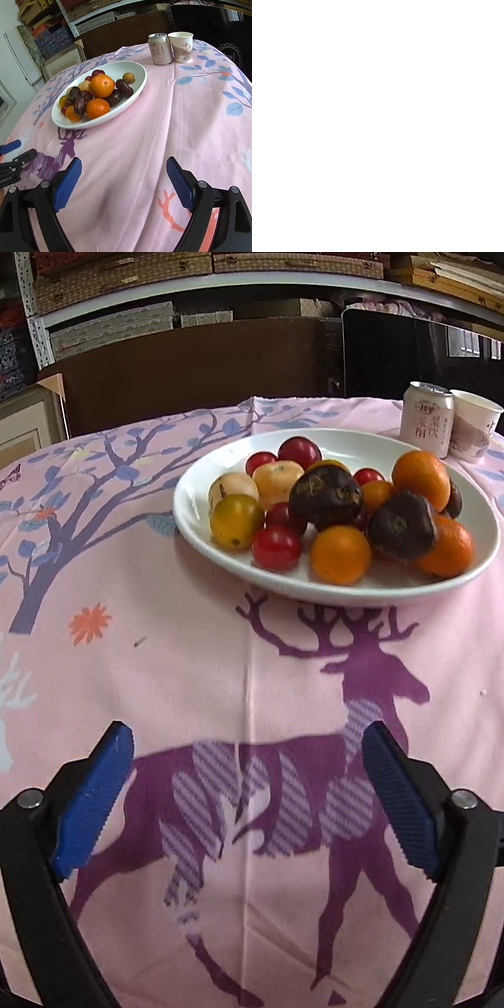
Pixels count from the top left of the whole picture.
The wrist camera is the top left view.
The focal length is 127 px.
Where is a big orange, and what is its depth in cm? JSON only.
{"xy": [102, 85], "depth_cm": 22.5}
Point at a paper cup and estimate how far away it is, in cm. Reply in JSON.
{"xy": [182, 46], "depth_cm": 26.1}
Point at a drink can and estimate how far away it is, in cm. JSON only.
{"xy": [160, 48], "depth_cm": 29.1}
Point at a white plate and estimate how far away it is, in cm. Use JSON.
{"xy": [140, 71], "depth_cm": 28.7}
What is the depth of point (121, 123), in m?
0.234
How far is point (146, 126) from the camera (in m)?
0.211
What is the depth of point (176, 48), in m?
0.278
